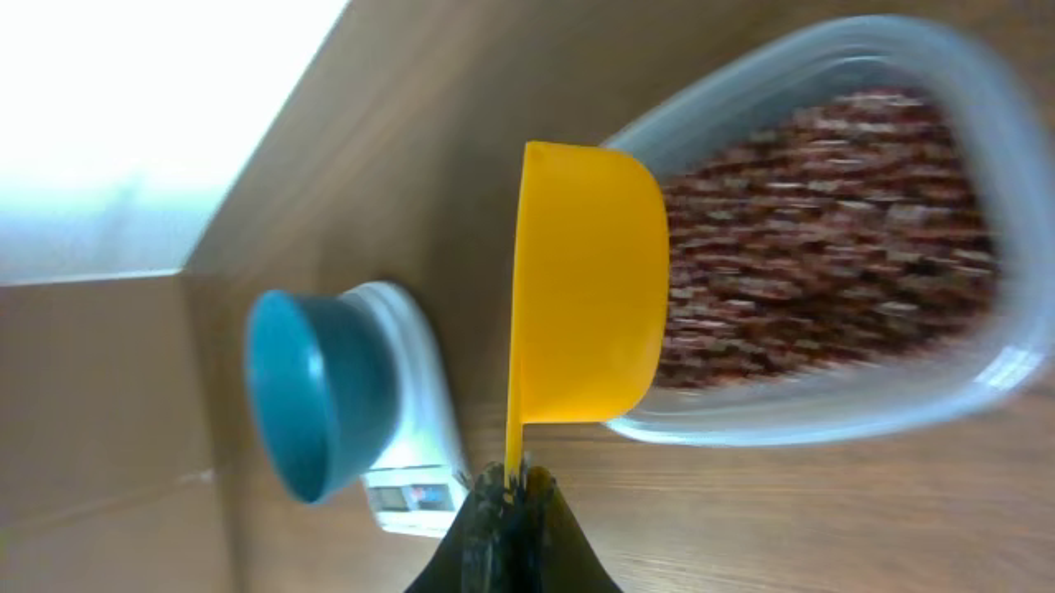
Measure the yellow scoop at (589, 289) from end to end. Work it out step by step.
Actual size ≈ 5.8 cm
Edge pixels: (582, 420), (598, 148)
Size in pixels = sqrt((598 - 582)^2 + (420 - 148)^2) = 272 px
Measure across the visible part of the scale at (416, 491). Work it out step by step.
Actual size ≈ 21.7 cm
Edge pixels: (391, 284), (421, 535)
Size in pixels = sqrt((421 - 391)^2 + (535 - 284)^2) = 253 px
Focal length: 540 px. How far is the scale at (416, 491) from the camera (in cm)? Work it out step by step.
Depth = focal length * actual size / size in pixels = 540 * 21.7 / 253 = 46.3 cm
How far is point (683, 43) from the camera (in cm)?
25.8
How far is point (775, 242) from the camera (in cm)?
19.7
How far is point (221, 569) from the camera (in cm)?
101.9
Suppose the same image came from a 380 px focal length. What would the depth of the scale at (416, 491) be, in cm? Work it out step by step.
Depth = focal length * actual size / size in pixels = 380 * 21.7 / 253 = 32.6 cm
